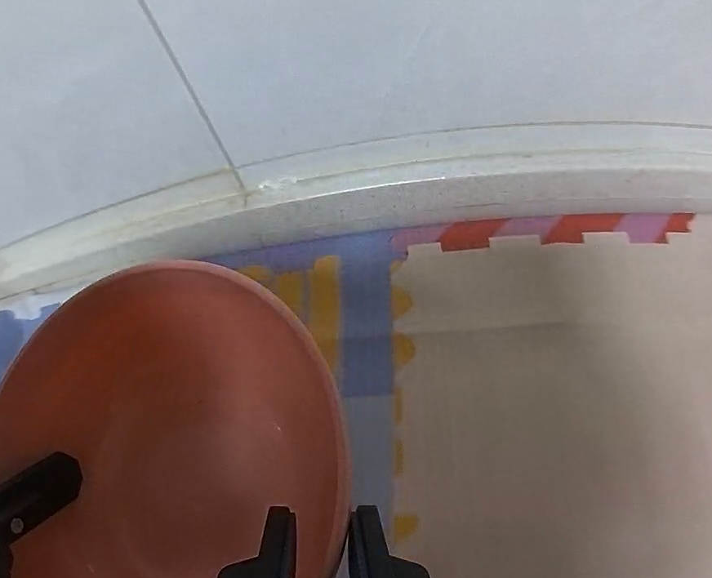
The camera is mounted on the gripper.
- I'm trying to figure out how much farther back the spot at pixel column 678, row 24 is than the spot at pixel column 19, row 434. Any idea? Roughly is fine.
- About 39 millimeters.
- Give the depth of the spot at pixel column 612, row 208 relative to the camera. Roughly is fine.
- About 251 millimeters.
- Tell me the distance between the camera and the spot at pixel column 205, row 109. Roughly is fine.
- About 231 millimeters.
- From this vantage point, how far off is the spot at pixel column 371, row 307? Roughly is fine.
- About 256 millimeters.
- Between the spot at pixel column 189, row 170 and the spot at pixel column 584, row 574, which is at greater depth?
- The spot at pixel column 189, row 170.
- how far apart the spot at pixel column 189, row 170 and the spot at pixel column 371, row 307
Roughly is fine.
- About 124 millimeters.
- How far apart, point to point, are the spot at pixel column 584, row 574 and the spot at pixel column 19, row 434? Roughly is fine.
- About 219 millimeters.
